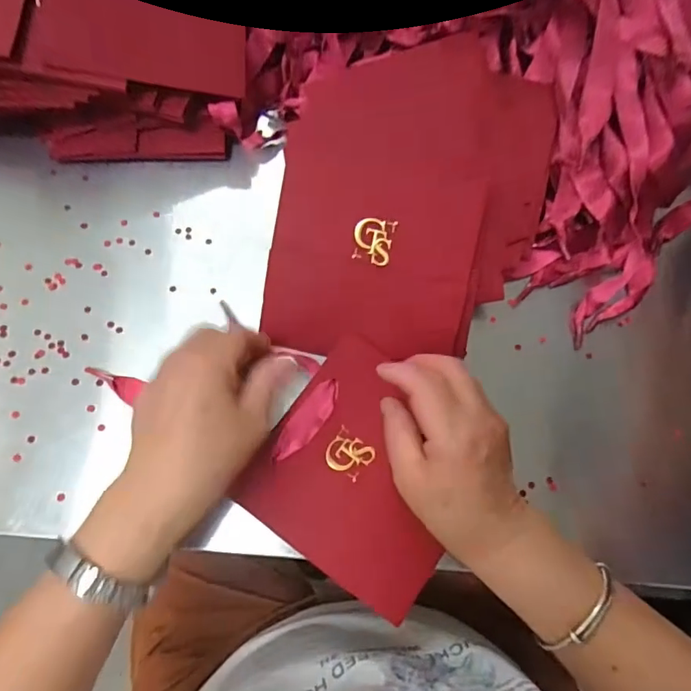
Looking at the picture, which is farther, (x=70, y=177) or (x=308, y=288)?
(x=70, y=177)

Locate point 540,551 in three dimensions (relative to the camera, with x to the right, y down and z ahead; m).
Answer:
(0.115, 0.121, 0.289)

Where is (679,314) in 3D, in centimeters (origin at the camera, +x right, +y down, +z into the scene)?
(31.8, -2.9, 46.8)

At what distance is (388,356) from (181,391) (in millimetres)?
148

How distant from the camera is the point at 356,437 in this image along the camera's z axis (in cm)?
34.2

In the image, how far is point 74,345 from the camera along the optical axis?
0.360 m

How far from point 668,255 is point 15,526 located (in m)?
0.587

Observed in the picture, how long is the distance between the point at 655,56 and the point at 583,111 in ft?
0.208

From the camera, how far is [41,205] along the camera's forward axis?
39.5 cm

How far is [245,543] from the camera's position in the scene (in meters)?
0.402

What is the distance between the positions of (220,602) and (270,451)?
0.218 metres

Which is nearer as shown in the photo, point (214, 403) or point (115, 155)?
point (214, 403)

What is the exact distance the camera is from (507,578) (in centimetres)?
28.9

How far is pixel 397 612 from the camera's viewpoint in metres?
0.315

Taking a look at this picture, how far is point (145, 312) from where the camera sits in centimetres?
37.1

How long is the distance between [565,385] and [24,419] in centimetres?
53.2

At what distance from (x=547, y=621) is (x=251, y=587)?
28.1 cm

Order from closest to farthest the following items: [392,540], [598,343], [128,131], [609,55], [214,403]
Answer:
[214,403] < [392,540] < [609,55] < [128,131] < [598,343]

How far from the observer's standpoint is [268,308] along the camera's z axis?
35.4cm

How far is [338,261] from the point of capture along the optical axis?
350 millimetres

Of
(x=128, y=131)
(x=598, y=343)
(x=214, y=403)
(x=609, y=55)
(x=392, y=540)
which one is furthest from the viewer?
(x=598, y=343)

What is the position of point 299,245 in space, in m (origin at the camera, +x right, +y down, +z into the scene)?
(-0.032, -0.070, 0.348)

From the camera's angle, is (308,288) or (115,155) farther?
(115,155)
